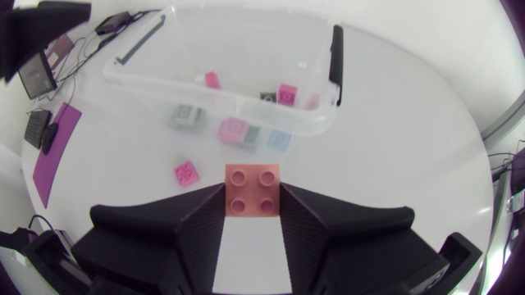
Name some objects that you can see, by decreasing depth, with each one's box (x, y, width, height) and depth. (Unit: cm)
- pink toy brick: [205, 72, 16, 17]; 34.1 cm
- pink toy brick: [278, 84, 19, 22]; 31.9 cm
- clear plastic container: [104, 2, 238, 134]; 31.5 cm
- pink toy brick: [217, 117, 32, 26]; 28.7 cm
- light blue toy brick: [268, 129, 23, 23]; 28.6 cm
- pink toy brick: [174, 161, 26, 27]; 27.1 cm
- pink toy brick: [226, 164, 55, 53]; 9.8 cm

